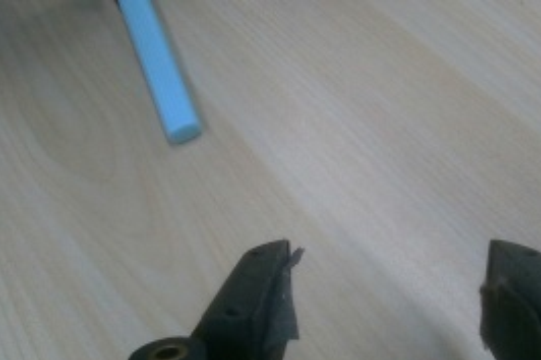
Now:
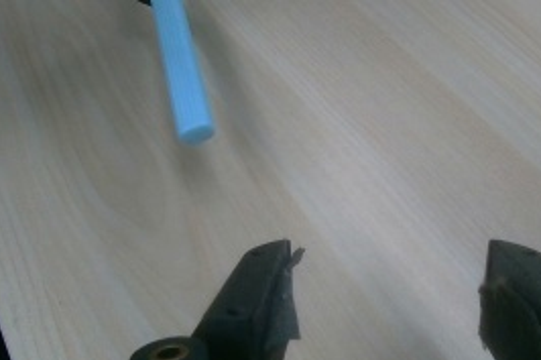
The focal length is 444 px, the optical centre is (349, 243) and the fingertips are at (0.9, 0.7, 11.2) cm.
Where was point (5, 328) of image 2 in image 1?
out of view
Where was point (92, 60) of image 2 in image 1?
[36, 22]
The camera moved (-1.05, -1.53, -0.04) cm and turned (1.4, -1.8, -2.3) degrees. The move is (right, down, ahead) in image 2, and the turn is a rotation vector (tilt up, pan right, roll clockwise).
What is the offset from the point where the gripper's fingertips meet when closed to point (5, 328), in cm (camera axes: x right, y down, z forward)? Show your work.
Same point in image 1: out of view, so can't triangulate
Depth ≈ 15.5 cm
Right of the camera ≈ -12.2 cm
Down from the camera ≈ 3.0 cm
From the fingertips = (right, down, depth) - fingertips = (-12.2, 3.0, 15.5) - (0.9, 0.7, 11.2) = (-13.1, 2.3, 4.3) cm
If I closed now, would that point be between the fingertips? no
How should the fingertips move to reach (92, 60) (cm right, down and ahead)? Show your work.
Same point in image 1: (36, 22)
Lens distortion: small
Corrected for the turn = (36, 22) rotated by (-1.4, 1.8, 2.3) degrees = (68, 28)
Disparity in y = 28 - 60 = -32 px
Pixels from centre = 28 - 243 = -215 px
Depth = (focal length × move down - pixels from centre × move ahead) / disparity = (444 × (-1.53) - (-215) × (-0.04)) / (-32) = (-679.32 - 8.6) / (-32) = -687.92 / (-32) = 21.5 cm
Right of the camera ≈ -12.6 cm
Down from the camera ≈ -9.0 cm
From the fingertips = (right, down, depth) - fingertips = (-12.6, -9.0, 21.5) - (0.9, 0.7, 11.2) = (-13.5, -9.7, 10.3) cm
If I closed now, would that point be between the fingertips? no
